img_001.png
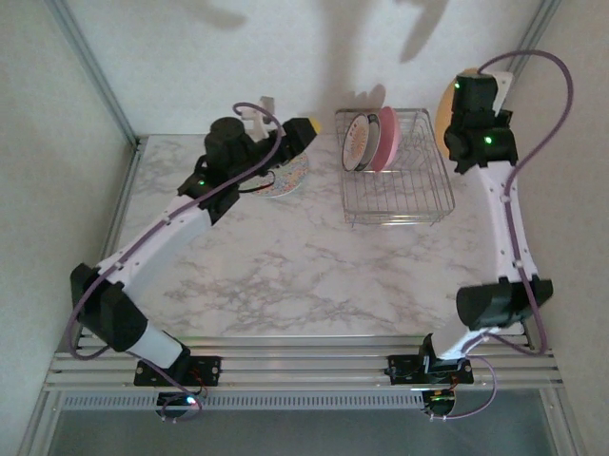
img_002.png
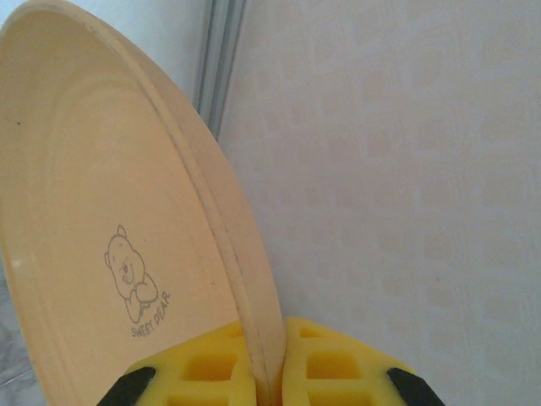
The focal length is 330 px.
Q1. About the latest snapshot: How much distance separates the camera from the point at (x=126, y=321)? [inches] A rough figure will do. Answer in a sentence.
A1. In camera coordinates, the point at (x=126, y=321) has a depth of 6 inches.

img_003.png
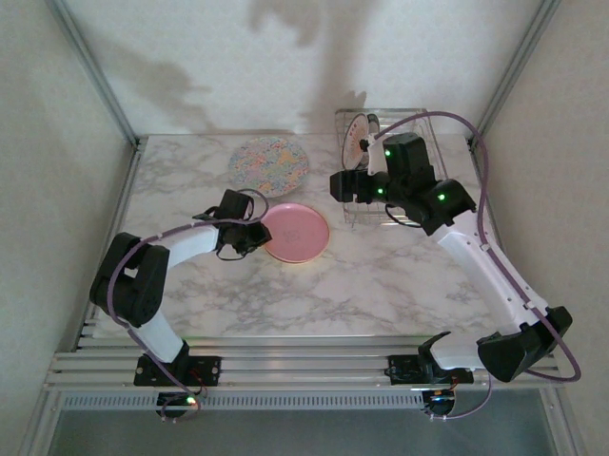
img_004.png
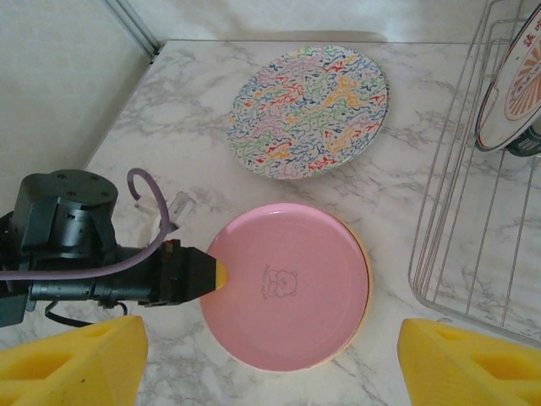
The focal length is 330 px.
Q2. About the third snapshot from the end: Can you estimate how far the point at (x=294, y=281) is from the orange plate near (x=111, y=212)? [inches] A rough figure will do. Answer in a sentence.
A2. Measured in 3D, the distance from the orange plate near (x=111, y=212) to the point at (x=294, y=281) is 15 inches.

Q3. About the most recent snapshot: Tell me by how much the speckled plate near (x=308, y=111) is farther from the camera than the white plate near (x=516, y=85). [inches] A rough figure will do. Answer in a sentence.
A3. Relative to the white plate near (x=516, y=85), the speckled plate near (x=308, y=111) is further back by 6 inches.

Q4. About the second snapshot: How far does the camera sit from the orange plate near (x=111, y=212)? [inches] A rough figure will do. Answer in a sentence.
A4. The depth of the orange plate near (x=111, y=212) is 5 inches.

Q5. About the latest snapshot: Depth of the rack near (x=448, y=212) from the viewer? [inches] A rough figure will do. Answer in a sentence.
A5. The range from the camera to the rack near (x=448, y=212) is 16 inches.

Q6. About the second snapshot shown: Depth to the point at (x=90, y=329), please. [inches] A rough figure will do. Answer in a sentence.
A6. From the lens, the point at (x=90, y=329) is about 6 inches away.

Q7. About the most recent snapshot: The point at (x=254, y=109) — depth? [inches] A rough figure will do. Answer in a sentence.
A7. The point at (x=254, y=109) lies at roughly 22 inches from the camera.

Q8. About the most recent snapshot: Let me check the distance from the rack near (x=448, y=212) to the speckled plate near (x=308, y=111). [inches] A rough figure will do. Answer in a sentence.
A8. The 3D distance between the rack near (x=448, y=212) and the speckled plate near (x=308, y=111) comes to 10 inches.

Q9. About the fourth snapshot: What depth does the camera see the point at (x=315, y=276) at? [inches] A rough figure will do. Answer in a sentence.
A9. The point at (x=315, y=276) lies at roughly 16 inches from the camera.

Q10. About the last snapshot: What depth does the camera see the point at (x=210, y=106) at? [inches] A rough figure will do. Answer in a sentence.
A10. In camera coordinates, the point at (x=210, y=106) has a depth of 25 inches.

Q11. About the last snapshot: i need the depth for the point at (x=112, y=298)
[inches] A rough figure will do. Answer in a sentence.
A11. The point at (x=112, y=298) sits 12 inches from the camera.

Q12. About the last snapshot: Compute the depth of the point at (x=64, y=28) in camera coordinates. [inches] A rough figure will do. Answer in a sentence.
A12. Looking through the camera, the point at (x=64, y=28) is about 26 inches away.

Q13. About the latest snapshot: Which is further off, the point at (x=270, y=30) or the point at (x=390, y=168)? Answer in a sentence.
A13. Between the point at (x=270, y=30) and the point at (x=390, y=168), the one lying at greater depth is the point at (x=270, y=30).

